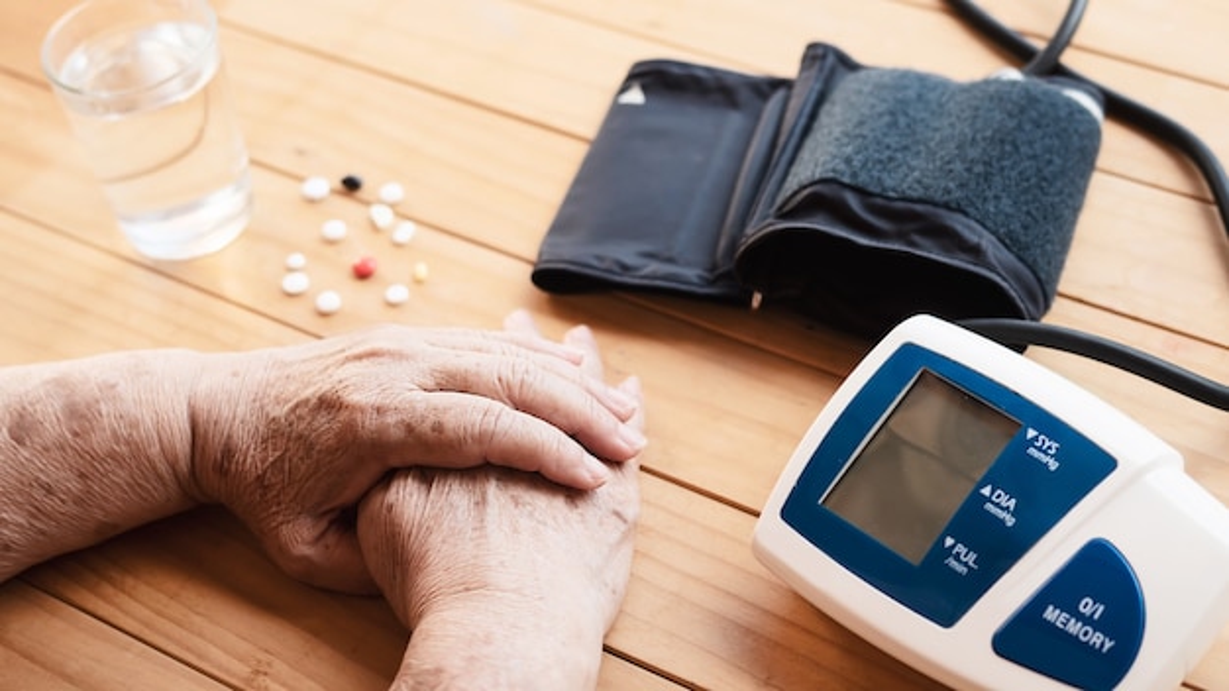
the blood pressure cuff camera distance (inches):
29.0
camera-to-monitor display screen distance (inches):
25.3
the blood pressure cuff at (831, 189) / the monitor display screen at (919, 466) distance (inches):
5.5
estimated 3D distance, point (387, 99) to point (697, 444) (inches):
9.6
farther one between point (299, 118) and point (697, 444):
point (299, 118)
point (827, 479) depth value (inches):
25.5
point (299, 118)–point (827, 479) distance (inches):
13.2
